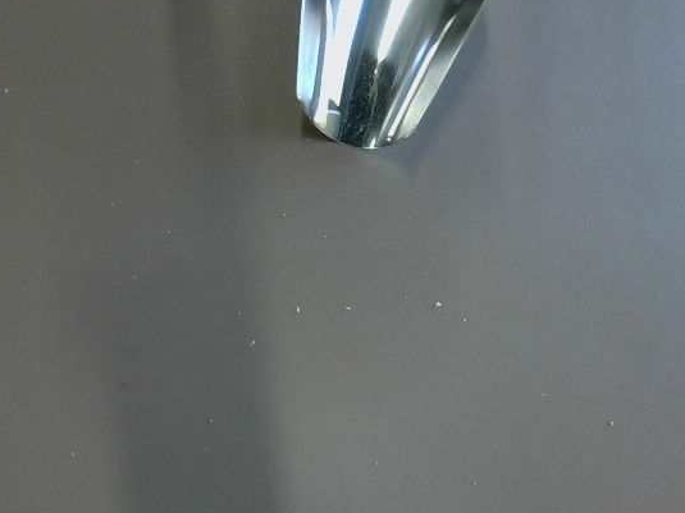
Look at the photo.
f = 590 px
<question>For this image, determine the depth of pixel (470,173). A rough figure will do.</question>
<answer>approx. 13in</answer>
<question>Find the depth of pixel (506,475). A rough figure will do.</question>
<answer>approx. 13in</answer>
<question>In three-dimensional space, how far apart are pixel (484,134) and pixel (506,475)? A rough figure will do.</question>
<answer>approx. 8in</answer>
<question>From this vantage point, how far off is pixel (484,134)? A rough figure will do.</question>
<answer>approx. 13in</answer>
<question>Camera-to-pixel (671,129) range? A rough figure will do.</question>
<answer>approx. 13in</answer>
